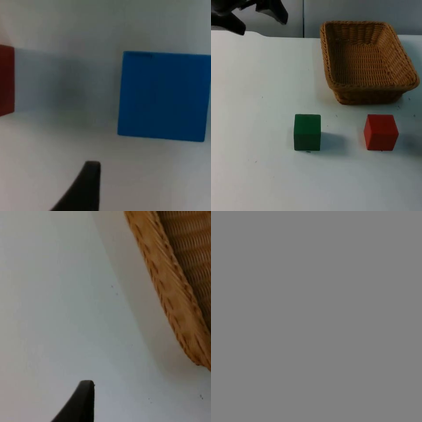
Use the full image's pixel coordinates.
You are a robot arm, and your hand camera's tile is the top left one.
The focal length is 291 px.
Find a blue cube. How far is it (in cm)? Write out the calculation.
Location: (165, 95)
Endpoints: (120, 91), (208, 98)
Size in the image = sqrt((208 - 120)**2 + (98 - 91)**2) = 88 px
Physical size ~ 4.9 cm
Depth = focal length * physical size / size in the image = 291 * 4.9 / 88 = 16.2 cm
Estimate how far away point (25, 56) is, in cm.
22.3
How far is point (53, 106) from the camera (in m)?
0.225
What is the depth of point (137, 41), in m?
0.213
